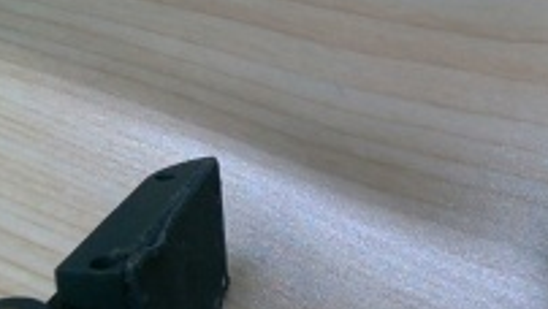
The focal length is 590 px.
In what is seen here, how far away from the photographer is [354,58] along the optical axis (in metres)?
0.129

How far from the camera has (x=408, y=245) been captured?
105 millimetres

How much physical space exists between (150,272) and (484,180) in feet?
0.226

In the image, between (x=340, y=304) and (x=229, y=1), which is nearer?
(x=340, y=304)

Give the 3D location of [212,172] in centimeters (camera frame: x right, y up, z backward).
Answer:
(-0.9, -0.3, -9.2)

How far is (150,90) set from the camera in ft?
0.430

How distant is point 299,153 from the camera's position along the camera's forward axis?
0.119 metres

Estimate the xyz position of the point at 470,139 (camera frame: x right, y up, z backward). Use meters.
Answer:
(0.040, 0.003, -0.115)

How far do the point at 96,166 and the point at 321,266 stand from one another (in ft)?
0.163

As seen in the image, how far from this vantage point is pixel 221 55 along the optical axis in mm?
134

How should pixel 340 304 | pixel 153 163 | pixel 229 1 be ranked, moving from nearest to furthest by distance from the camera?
pixel 340 304
pixel 153 163
pixel 229 1

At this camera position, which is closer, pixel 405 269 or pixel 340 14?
pixel 405 269

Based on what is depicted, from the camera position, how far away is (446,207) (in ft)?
0.355

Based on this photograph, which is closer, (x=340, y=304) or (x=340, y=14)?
(x=340, y=304)

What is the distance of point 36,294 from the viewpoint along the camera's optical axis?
11.0 cm

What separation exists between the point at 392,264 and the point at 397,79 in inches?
1.64

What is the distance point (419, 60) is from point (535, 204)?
41 millimetres

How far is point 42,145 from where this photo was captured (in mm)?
127

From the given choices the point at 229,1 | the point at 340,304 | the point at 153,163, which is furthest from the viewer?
the point at 229,1

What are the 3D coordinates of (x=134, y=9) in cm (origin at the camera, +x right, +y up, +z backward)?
(-3.1, 3.3, -14.4)

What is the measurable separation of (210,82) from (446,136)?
51mm

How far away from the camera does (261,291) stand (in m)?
0.105

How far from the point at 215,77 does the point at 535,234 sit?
74 millimetres
